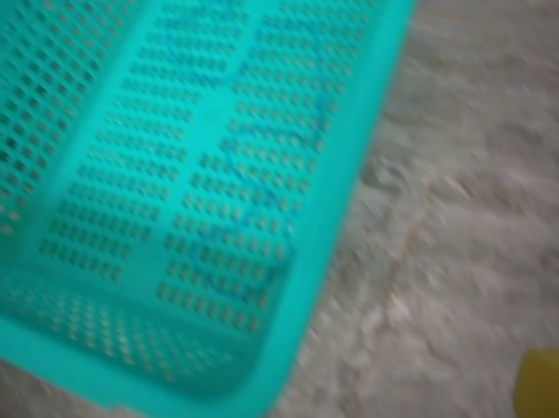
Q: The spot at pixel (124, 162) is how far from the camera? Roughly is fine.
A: About 15 inches.
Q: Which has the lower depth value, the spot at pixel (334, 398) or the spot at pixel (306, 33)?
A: The spot at pixel (334, 398).
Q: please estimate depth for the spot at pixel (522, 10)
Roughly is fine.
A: About 14 inches.
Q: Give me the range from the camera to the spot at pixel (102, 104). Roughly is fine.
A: About 16 inches.
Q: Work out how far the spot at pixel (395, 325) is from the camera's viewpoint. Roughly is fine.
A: About 12 inches.
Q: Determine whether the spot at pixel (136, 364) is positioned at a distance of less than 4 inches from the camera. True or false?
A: False.
